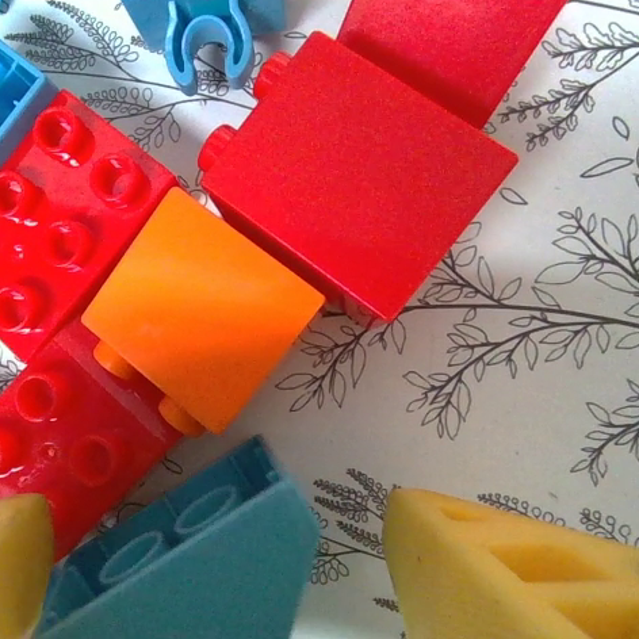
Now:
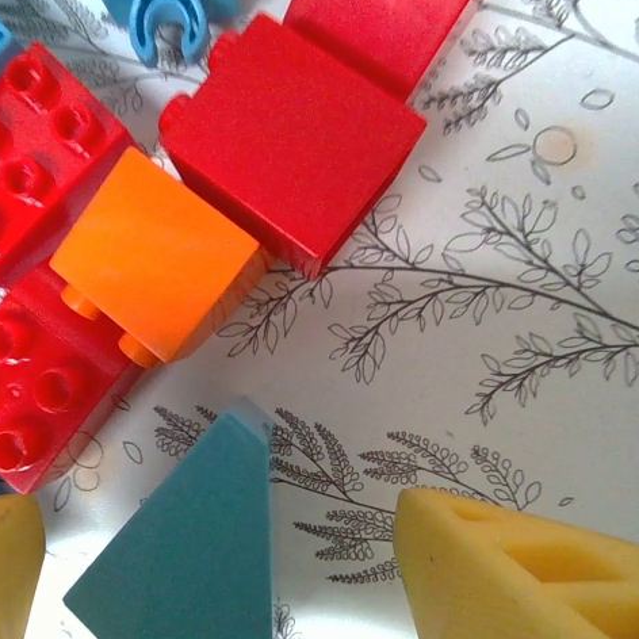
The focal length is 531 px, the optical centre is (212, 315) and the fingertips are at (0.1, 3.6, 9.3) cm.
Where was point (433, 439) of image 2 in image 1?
[534, 501]
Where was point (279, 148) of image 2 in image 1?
[340, 188]
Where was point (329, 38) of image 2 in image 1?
[392, 55]
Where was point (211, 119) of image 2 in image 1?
[260, 156]
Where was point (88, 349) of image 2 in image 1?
[128, 413]
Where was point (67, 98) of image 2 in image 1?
[103, 149]
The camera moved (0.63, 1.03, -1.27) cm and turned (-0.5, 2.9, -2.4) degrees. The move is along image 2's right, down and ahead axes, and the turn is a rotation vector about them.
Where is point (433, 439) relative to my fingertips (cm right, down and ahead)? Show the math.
Match in image 1: (534, 501)
Lens distortion: small
Corrected for the turn = (534, 501) rotated by (0.5, -2.9, 2.4) degrees = (490, 503)
Shift in y = 503 - 439 = 64 px
Pixels from centre = 503 - 315 = 188 px
Depth = (focal length * move down - pixels from centre * move ahead) / shift = (531 * 1.03 - 188 * (-1.27)) / 64 = (546.93 - (-238.76)) / 64 = 785.69 / 64 = 12.3 cm
Right of the camera = (x - centre x) * depth / focal length = (433 - 212) * 12.3 / 531 = 5.1 cm
Down from the camera = (y - centre y) * depth / focal length = (439 - 315) * 12.3 / 531 = 2.9 cm
From the fingertips = (right, down, depth) - fingertips = (5.1, 2.9, 12.3) - (0.1, 3.6, 9.3) = (5.0, -0.7, 3.0) cm
Between the fingers? no
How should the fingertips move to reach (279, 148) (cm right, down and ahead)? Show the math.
Match in image 1: (340, 188)
Lens distortion: small
Corrected for the turn = (340, 188) rotated by (0.5, -2.9, 2.4) degrees = (317, 189)
Shift in y = 189 - 148 = 41 px
Pixels from centre = 189 - 315 = -126 px
Depth = (focal length * move down - pixels from centre * move ahead) / shift = (531 * 1.03 - (-126) * (-1.27)) / 41 = (546.93 - 160.02) / 41 = 386.91 / 41 = 9.4 cm
Right of the camera = (x - centre x) * depth / focal length = (279 - 212) * 9.4 / 531 = 1.2 cm
Down from the camera = (y - centre y) * depth / focal length = (148 - 315) * 9.4 / 531 = -3.0 cm
From the fingertips = (right, down, depth) - fingertips = (1.2, -3.0, 9.4) - (0.1, 3.6, 9.3) = (1.1, -6.6, 0.1) cm
Between the fingers? no
